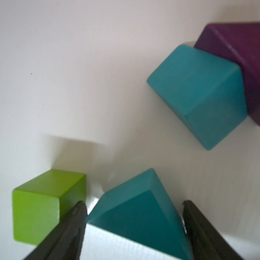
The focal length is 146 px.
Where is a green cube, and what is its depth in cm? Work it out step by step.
Position in the image: (47, 202)
Opposite edges: (27, 181), (61, 219)
Size in the image = √((61 − 27)² + (219 − 181)²) = 51 px
Actual size ≈ 3.0 cm
Distance from the camera = focal length × actual size / size in the image = 146 × 3.0 / 51 = 8.6 cm
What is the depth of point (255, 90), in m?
0.06
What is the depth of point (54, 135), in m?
0.10
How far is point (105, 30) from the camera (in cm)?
9.4
